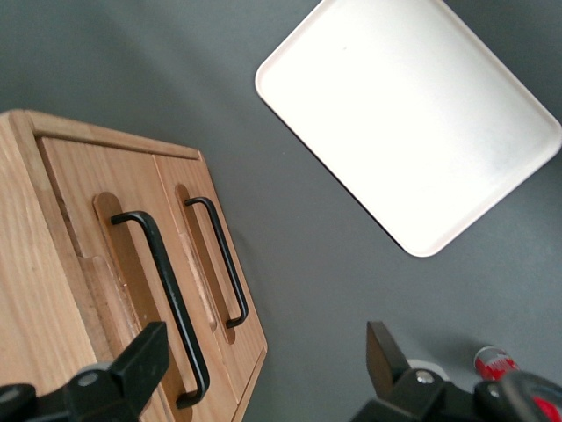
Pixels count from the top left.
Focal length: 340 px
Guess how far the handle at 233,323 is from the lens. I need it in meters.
0.422 m
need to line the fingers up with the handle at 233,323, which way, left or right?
Left
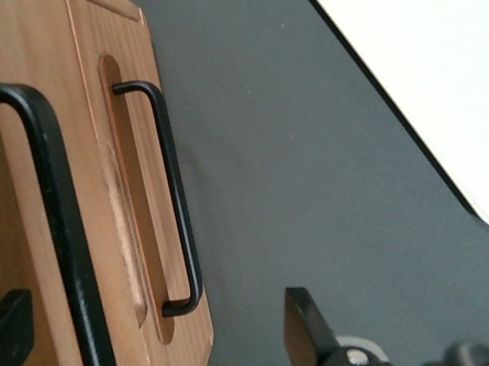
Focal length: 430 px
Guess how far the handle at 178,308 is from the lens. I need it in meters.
0.302 m
